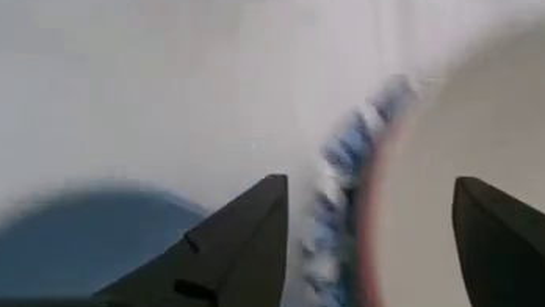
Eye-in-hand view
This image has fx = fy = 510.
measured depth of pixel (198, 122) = 28.2 cm
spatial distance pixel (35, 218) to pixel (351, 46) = 18.1 cm
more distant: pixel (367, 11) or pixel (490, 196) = pixel (367, 11)
